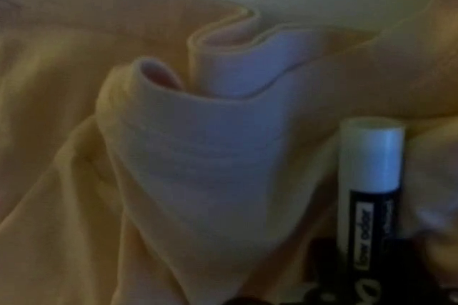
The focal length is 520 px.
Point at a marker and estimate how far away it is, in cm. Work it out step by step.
Location: (371, 136)
Edge pixels: (337, 227), (394, 229)
Span in pixels = √((394 - 337)² + (229 - 227)²) = 57 px
Physical span ≈ 1.7 cm
Distance from the camera = focal length · physical span / span in pixels = 520 · 1.7 / 57 = 15.5 cm
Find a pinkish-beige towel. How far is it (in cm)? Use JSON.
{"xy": [162, 107], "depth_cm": 14.6}
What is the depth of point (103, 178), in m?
0.195
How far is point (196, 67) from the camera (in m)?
0.151
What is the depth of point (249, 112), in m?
0.150
